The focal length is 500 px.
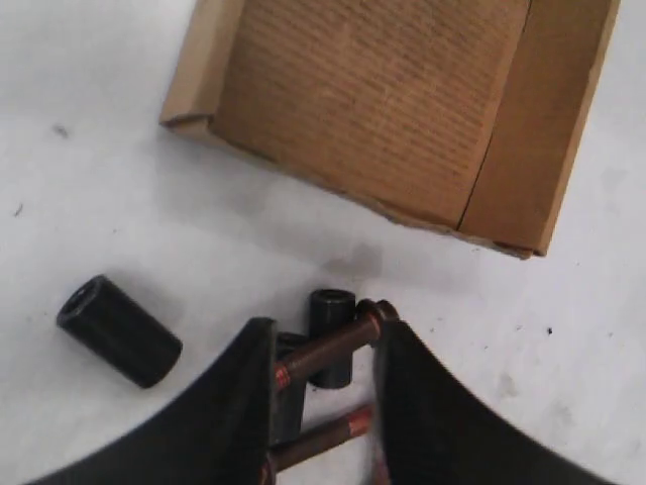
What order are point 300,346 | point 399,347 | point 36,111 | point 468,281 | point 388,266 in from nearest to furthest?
point 399,347, point 36,111, point 300,346, point 388,266, point 468,281

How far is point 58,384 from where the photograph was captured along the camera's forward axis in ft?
0.493

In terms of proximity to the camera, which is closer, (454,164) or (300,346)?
(300,346)

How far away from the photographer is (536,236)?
19.0 centimetres

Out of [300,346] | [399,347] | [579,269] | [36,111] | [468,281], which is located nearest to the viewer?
[399,347]

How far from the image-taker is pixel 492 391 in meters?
0.256

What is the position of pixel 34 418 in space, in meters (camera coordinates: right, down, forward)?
(-0.085, 0.058, 0.148)

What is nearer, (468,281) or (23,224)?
(23,224)

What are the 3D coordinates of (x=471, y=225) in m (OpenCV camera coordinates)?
(0.062, 0.002, 0.210)

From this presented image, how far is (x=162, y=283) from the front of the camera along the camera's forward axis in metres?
0.162

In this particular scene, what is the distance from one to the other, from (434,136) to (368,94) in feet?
0.126

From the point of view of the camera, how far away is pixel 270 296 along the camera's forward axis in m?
0.183

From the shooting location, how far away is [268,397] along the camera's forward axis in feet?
0.343

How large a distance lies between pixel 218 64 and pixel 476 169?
0.138m

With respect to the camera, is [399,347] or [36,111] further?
[36,111]

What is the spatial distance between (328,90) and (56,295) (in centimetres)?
11.2

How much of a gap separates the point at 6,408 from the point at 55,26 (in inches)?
4.28

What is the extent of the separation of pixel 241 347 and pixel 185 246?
0.245 ft

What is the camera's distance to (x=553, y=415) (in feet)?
0.941

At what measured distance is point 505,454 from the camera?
66mm

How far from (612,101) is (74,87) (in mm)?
270

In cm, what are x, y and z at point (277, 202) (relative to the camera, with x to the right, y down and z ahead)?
(-1.7, -0.7, 18.0)

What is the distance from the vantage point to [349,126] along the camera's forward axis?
0.189 metres
